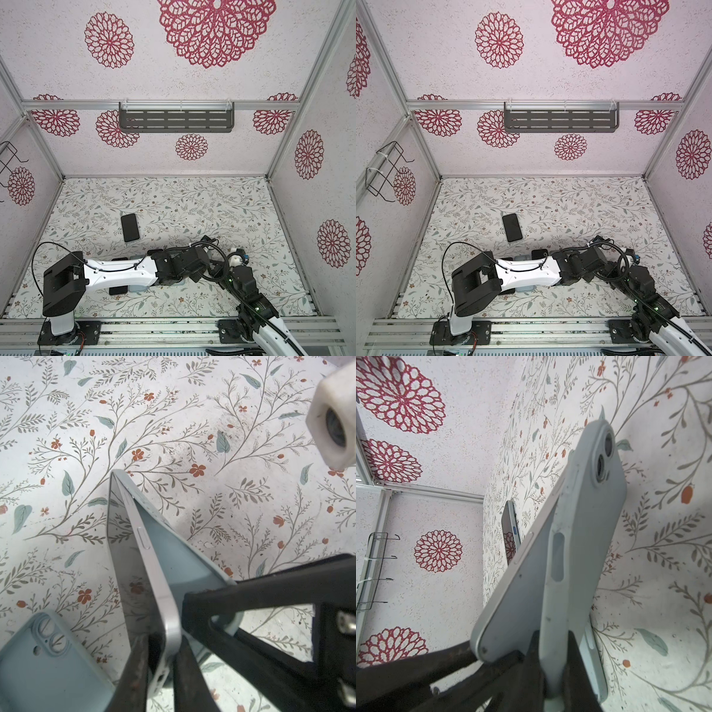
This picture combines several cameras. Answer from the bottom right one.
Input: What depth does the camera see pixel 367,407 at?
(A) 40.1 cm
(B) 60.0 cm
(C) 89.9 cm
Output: B
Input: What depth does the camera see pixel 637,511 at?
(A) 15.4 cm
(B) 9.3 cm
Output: A
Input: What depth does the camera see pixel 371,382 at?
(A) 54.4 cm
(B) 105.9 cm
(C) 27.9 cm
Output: A
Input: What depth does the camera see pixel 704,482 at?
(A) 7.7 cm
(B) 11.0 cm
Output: B
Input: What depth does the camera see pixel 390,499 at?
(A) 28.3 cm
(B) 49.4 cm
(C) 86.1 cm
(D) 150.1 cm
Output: C
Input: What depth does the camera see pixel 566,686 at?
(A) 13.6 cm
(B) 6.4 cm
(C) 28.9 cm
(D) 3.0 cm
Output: B
